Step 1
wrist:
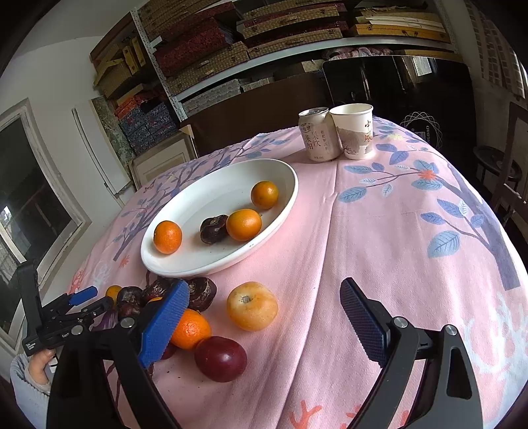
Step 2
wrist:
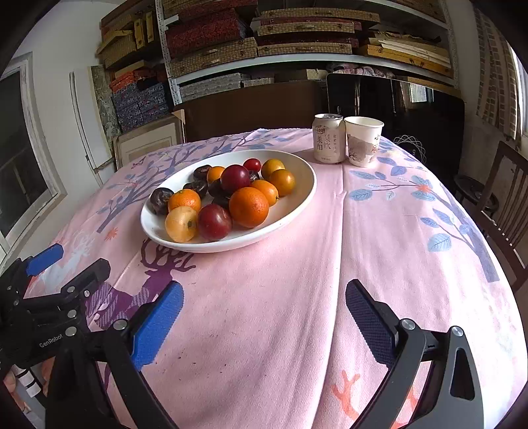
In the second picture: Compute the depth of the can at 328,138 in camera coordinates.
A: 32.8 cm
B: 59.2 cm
A: 32.8 cm
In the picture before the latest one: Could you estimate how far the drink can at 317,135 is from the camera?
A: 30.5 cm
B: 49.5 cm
A: 30.5 cm
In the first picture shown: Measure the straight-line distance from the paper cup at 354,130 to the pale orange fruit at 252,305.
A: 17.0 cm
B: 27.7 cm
B: 27.7 cm
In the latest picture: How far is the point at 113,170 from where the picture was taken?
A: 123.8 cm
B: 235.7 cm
A: 123.8 cm
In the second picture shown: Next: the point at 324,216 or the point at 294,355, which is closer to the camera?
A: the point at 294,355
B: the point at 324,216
A: the point at 294,355
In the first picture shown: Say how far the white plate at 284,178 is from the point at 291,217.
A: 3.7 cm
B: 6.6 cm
B: 6.6 cm
